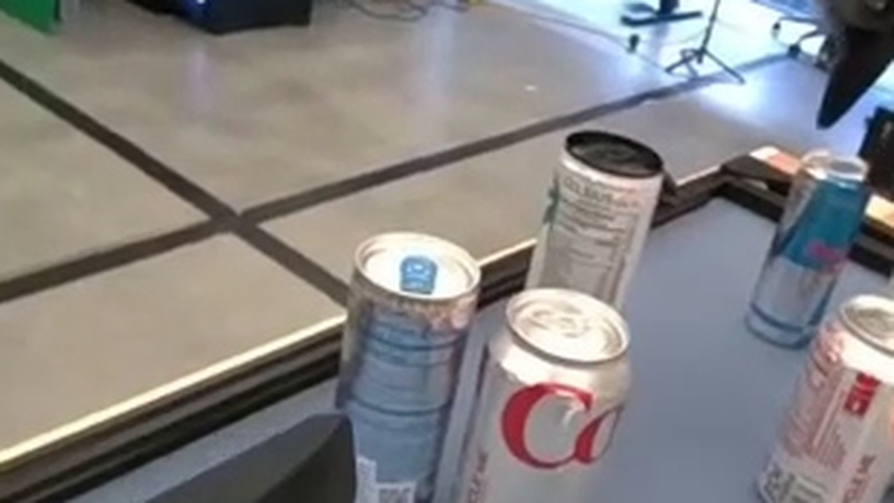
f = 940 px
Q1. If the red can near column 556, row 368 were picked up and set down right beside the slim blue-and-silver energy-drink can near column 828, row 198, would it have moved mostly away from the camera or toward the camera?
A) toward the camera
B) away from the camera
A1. B

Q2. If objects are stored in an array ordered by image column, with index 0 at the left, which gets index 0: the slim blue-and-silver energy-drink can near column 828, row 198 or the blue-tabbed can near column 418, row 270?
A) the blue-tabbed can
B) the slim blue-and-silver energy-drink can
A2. A

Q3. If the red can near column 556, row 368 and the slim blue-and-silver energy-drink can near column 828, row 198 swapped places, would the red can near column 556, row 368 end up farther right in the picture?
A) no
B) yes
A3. B

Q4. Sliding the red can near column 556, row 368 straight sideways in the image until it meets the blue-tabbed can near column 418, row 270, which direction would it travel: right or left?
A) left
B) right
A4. A

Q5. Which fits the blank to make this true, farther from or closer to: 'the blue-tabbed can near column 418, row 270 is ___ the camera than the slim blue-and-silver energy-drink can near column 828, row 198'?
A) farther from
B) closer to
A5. B

